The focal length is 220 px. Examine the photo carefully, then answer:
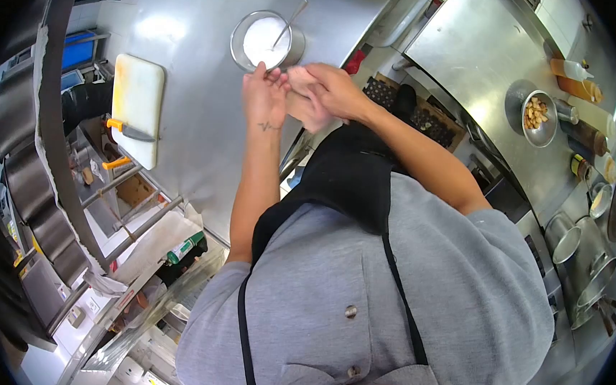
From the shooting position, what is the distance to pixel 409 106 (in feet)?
3.513

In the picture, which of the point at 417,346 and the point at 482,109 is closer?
the point at 417,346

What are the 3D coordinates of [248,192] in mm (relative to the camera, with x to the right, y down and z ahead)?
(-94, 0, 343)

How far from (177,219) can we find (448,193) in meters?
0.702

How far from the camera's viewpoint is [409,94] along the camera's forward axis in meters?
1.045

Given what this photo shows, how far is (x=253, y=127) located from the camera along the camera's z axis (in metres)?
0.315

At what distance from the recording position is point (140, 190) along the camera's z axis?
165.9 cm

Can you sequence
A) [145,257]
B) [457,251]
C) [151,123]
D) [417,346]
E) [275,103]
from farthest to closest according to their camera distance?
1. [151,123]
2. [145,257]
3. [275,103]
4. [457,251]
5. [417,346]

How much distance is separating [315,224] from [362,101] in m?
0.199

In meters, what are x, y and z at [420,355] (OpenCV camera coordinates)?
(0.083, 0.120, 0.114)

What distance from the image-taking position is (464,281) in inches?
5.48

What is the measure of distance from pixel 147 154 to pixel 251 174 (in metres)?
0.580

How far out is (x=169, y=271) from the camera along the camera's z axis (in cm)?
177.5

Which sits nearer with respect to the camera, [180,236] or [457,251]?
[457,251]

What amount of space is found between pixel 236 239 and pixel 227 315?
16.8 centimetres

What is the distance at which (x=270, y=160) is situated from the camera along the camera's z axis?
13.51 inches

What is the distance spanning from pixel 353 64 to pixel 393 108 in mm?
651

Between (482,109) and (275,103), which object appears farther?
(482,109)

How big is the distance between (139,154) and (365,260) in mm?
851

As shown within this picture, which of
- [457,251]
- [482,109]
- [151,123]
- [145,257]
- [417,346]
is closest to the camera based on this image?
[417,346]

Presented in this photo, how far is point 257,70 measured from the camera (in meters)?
0.319

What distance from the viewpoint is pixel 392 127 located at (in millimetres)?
309

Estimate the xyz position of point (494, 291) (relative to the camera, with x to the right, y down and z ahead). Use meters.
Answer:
(0.155, 0.080, 0.119)
